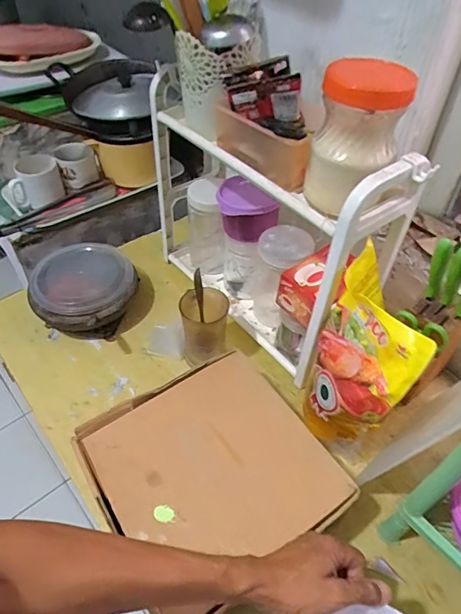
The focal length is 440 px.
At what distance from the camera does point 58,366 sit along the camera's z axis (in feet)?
2.481

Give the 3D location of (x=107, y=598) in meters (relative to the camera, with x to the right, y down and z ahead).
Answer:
(-0.091, 0.216, 0.328)

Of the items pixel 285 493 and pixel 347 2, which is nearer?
pixel 285 493

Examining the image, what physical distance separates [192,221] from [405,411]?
51.6 centimetres

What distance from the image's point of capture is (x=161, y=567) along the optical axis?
0.352 meters

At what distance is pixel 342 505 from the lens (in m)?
0.515

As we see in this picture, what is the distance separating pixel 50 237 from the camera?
939mm

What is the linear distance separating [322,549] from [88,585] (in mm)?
210

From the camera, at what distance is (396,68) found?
0.483 meters

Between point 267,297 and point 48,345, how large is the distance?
40.7cm

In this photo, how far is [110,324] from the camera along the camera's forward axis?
0.787 m

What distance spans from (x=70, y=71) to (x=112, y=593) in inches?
43.49

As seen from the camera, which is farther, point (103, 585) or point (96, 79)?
point (96, 79)

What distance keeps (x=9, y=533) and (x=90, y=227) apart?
765 millimetres

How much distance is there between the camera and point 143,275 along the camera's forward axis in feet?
2.963

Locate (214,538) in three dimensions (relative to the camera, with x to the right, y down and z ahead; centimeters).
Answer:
(-1.8, 26.1, 49.8)

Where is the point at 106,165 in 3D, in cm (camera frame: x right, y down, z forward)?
(-29.4, -33.7, 105.2)

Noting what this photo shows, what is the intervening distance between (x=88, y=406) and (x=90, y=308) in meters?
0.163

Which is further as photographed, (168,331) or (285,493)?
(168,331)

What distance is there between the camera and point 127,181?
44.78 inches

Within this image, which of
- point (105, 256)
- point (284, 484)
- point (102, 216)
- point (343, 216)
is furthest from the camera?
point (102, 216)

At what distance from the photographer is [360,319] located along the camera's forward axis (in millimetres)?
573

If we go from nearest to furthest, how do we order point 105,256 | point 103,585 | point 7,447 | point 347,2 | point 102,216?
point 103,585, point 347,2, point 105,256, point 102,216, point 7,447
